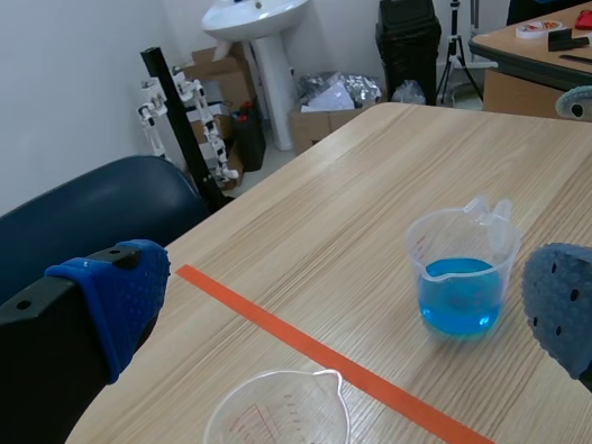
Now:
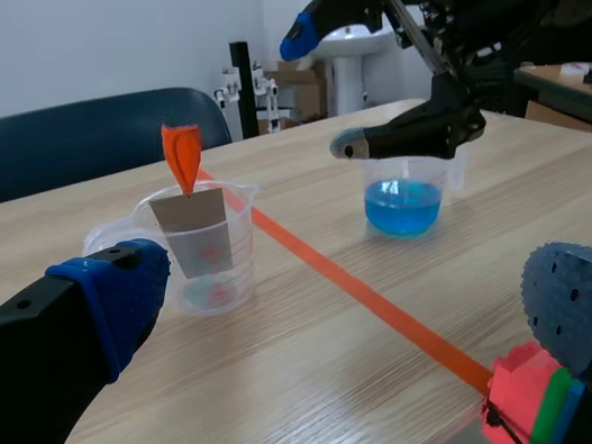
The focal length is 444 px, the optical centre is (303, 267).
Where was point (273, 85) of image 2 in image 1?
[199, 87]
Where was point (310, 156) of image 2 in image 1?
[308, 220]
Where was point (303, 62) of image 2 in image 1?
[219, 49]
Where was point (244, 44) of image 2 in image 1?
[157, 50]
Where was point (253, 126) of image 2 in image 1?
[188, 134]
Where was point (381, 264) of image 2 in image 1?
[470, 388]
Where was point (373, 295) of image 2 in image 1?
[485, 443]
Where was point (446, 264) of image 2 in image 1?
[540, 371]
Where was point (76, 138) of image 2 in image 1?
[32, 254]
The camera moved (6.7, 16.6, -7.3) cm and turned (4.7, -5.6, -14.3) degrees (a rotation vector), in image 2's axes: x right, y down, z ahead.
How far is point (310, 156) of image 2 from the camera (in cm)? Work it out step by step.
Match in image 1: (308, 220)
Lens distortion: small
Without the rotation = (308, 220) rotated by (-4.7, 5.6, 14.3) degrees = (358, 264)
Disparity in y = 264 - 156 = 108 px
Pixels from centre = 264 - 267 = -3 px
Depth = (focal length * move down - pixels from centre * move ahead) / disparity = (444 * 16.6 - (-3) * (-7.3)) / 108 = (7370.4 - 21.9) / 108 = 7348.5 / 108 = 68.0 cm
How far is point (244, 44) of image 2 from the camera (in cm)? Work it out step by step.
Match in image 1: (157, 50)
Lens distortion: small
Without the rotation = (157, 50) rotated by (-4.7, 5.6, 14.3) degrees = (258, 75)
Disparity in y = 75 - 44 = 31 px
Pixels from centre = 75 - 267 = -192 px
Depth = (focal length * move down - pixels from centre * move ahead) / disparity = (444 * 16.6 - (-192) * (-7.3)) / 31 = (7370.4 - 1401.6) / 31 = 5968.8 / 31 = 192.5 cm
